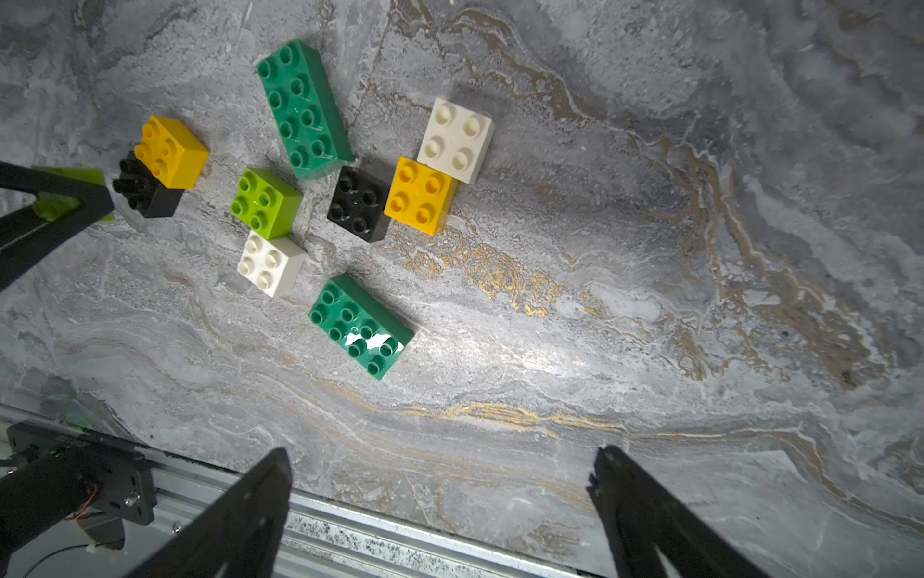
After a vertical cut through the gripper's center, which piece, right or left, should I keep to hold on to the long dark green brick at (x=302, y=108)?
left
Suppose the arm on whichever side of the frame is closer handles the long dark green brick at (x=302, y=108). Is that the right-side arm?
no
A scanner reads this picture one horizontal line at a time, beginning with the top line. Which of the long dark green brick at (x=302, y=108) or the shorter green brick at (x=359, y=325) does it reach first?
the long dark green brick
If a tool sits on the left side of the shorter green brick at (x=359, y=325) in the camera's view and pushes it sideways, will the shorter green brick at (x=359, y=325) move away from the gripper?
no
